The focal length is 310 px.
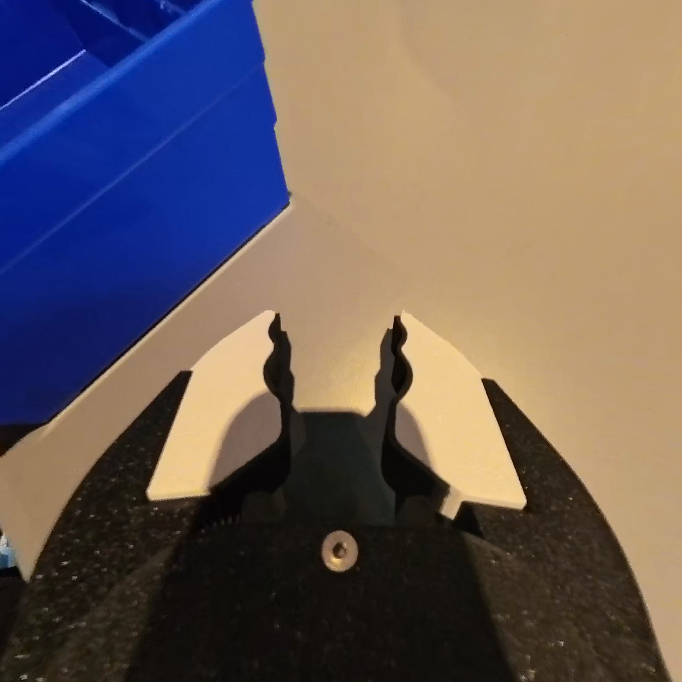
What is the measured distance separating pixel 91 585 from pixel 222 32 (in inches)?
5.86

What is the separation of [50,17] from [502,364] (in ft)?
1.366

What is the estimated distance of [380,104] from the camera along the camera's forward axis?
211 millimetres

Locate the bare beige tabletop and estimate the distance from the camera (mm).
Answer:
(487, 165), 188 mm

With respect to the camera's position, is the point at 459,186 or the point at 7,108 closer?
the point at 459,186

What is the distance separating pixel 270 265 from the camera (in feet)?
0.599

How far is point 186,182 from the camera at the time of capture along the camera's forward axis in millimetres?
127

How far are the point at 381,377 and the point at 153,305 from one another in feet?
0.415

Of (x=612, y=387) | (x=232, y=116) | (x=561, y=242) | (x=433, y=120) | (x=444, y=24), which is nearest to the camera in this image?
(x=232, y=116)

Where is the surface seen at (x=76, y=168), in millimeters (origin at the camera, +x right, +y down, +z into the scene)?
(-84, -55, 95)

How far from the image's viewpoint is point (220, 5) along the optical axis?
3.72 inches

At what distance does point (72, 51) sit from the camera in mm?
255

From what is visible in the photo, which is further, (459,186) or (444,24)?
(444,24)

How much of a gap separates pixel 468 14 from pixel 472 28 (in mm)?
17

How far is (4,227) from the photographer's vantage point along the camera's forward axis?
0.093 metres

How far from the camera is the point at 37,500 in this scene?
15.6cm

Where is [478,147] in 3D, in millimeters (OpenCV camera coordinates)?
(86, -121, 192)

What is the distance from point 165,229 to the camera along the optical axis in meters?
0.136
